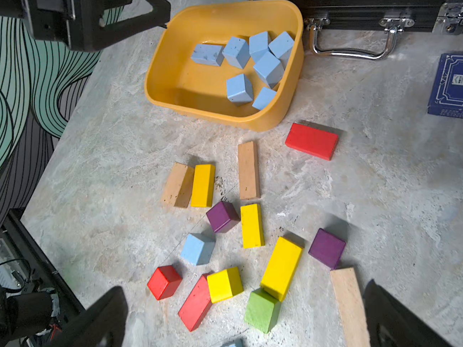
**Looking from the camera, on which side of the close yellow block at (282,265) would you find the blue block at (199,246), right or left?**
Left

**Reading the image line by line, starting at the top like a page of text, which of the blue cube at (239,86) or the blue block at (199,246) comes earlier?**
The blue cube

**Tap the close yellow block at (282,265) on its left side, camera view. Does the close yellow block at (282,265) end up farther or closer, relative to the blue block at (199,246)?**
Farther

